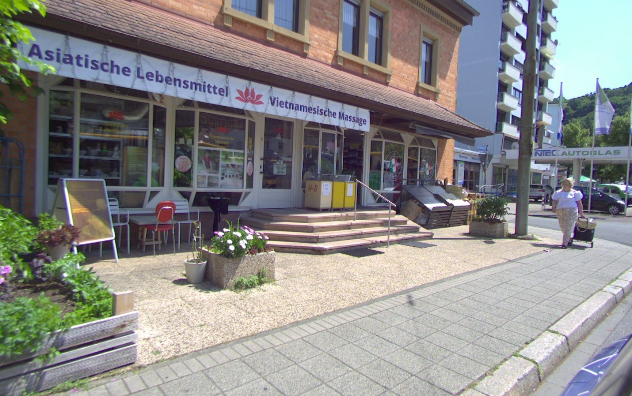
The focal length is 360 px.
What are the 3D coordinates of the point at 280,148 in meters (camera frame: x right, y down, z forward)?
(-0.95, -1.27, 9.71)

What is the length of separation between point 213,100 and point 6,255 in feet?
11.3

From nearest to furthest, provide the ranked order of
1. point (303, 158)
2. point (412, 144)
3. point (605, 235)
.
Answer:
point (303, 158) < point (605, 235) < point (412, 144)

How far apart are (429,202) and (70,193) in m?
9.31

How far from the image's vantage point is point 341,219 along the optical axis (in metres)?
8.06

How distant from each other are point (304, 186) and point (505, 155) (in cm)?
3081

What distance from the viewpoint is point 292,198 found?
895cm

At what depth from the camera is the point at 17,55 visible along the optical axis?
298 centimetres

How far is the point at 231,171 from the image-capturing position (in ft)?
24.5

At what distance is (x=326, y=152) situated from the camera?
949cm

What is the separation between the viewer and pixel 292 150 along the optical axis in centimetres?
888

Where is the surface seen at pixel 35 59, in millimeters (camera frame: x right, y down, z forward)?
(-2399, -1143, 2986)

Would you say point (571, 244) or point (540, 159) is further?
point (540, 159)

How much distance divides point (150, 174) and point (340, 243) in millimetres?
3677

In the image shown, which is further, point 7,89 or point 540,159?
point 540,159

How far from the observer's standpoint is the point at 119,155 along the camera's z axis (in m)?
6.18

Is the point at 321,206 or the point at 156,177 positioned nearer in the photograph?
the point at 156,177

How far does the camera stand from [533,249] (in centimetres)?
814

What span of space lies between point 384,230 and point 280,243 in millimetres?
2760

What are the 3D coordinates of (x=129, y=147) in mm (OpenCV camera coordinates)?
(-3335, -869, 6331)

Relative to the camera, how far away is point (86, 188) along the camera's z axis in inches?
195

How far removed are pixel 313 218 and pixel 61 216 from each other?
172 inches

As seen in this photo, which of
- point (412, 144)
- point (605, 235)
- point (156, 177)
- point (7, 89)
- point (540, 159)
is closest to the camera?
point (7, 89)
